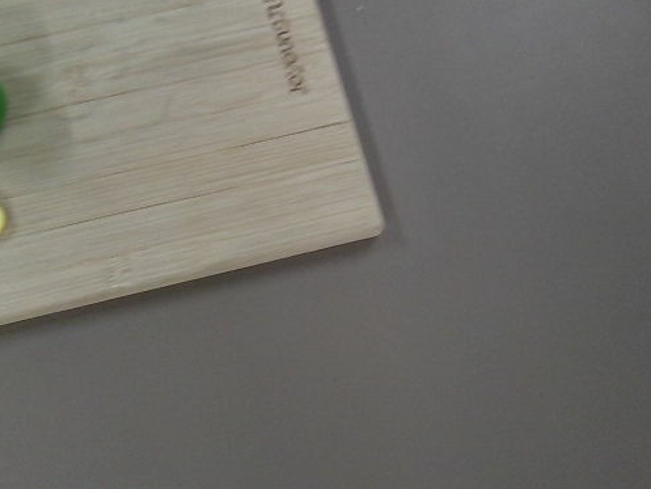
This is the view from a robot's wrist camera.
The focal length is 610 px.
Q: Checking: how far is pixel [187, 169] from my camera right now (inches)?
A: 13 in.
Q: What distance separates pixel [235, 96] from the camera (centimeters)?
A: 34 cm.
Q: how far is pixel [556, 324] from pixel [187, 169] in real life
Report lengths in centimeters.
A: 22 cm.
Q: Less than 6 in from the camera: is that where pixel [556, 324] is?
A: No.
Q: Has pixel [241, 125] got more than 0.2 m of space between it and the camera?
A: Yes.
